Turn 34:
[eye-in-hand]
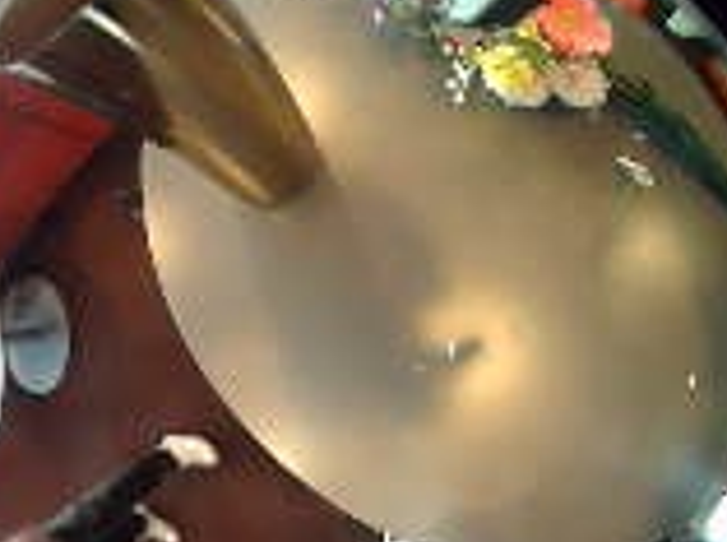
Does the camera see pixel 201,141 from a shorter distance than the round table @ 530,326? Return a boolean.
true
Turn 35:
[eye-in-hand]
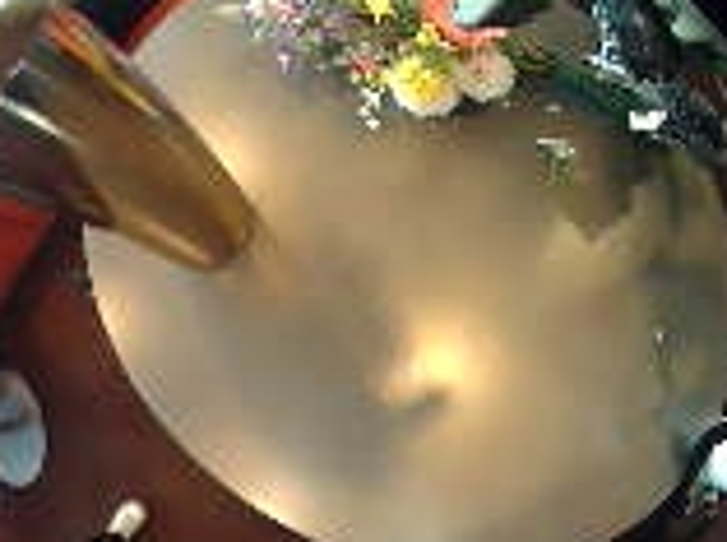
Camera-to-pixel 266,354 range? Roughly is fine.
33 centimetres
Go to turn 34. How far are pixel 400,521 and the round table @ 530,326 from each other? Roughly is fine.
24 centimetres
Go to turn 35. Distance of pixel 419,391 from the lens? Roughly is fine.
33 centimetres
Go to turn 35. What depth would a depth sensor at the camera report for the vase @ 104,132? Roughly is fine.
15 centimetres
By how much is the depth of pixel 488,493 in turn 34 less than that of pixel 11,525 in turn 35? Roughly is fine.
53 centimetres
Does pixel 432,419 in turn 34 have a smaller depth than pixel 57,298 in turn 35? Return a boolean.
true
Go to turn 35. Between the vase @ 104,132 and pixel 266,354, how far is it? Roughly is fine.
24 centimetres
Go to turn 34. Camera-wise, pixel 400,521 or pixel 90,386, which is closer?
pixel 400,521
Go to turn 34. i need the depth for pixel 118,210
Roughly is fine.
132 centimetres
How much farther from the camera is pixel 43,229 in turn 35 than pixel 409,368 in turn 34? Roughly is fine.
77 centimetres
